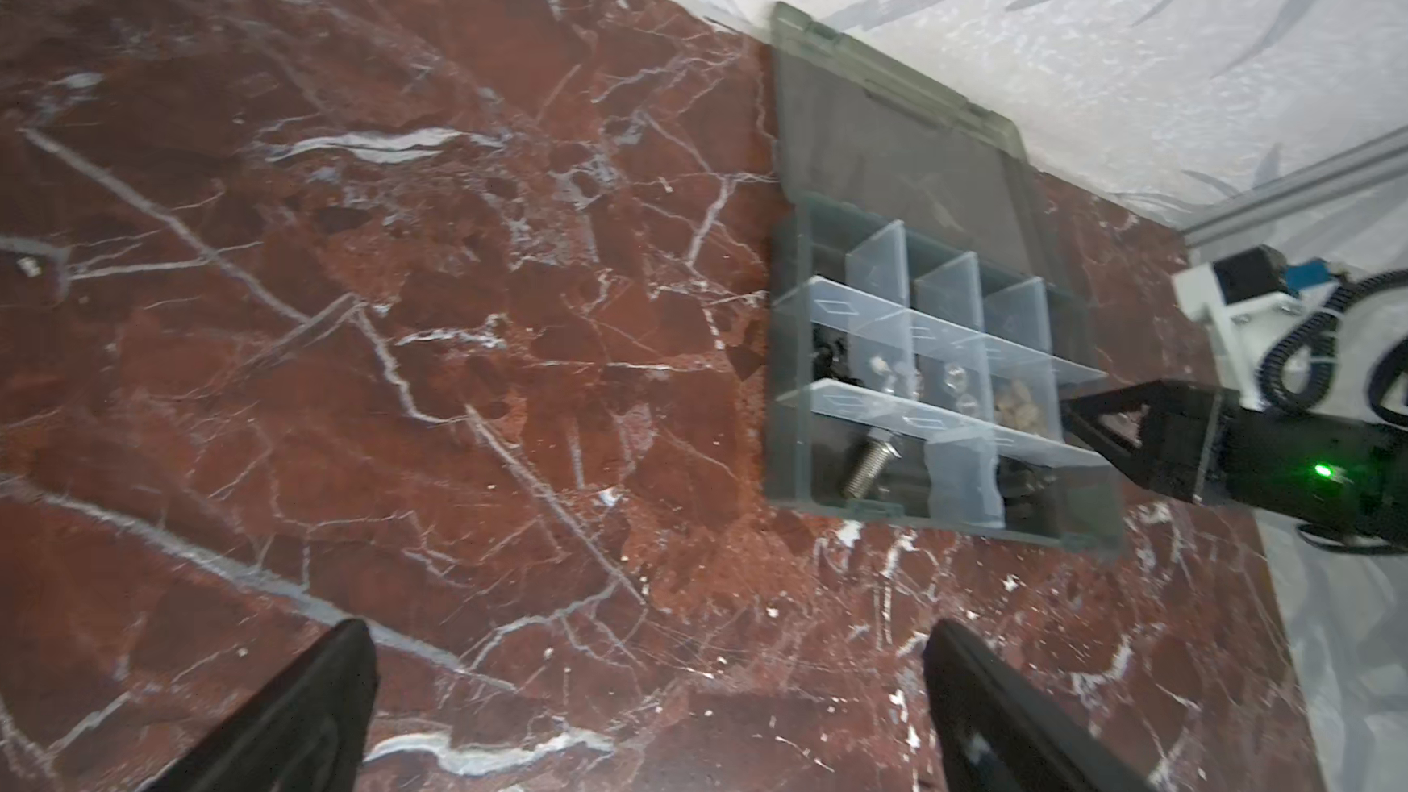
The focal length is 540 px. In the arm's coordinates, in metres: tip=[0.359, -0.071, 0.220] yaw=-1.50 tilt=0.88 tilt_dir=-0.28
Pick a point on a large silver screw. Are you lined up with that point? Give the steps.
Large silver screw: at (881, 452)
Where the gripper would land, going straight down: (488, 589)
Gap right in the picture ~ 0.250 m
Gap up in the picture ~ 0.076 m
Picture right, in the arm's axes = (cos(yaw), sin(yaw)) = (cos(-1.50), sin(-1.50)) = (0.071, -0.997)
Picture up, in the arm's axes = (-sin(yaw), cos(yaw)) = (0.997, 0.071)
Move = gap right * picture right + gap up * picture up = 0.250 * (0.071, -0.997) + 0.076 * (0.997, 0.071) = (0.094, -0.244) m
Goal = tip + move = (0.359, -0.071) + (0.094, -0.244) = (0.453, -0.315) m
Distance to move = sqrt(0.094**2 + (-0.244)**2) = 0.261 m
Lined up (within 0.02 m)? 0.261 >= 0.02, so no
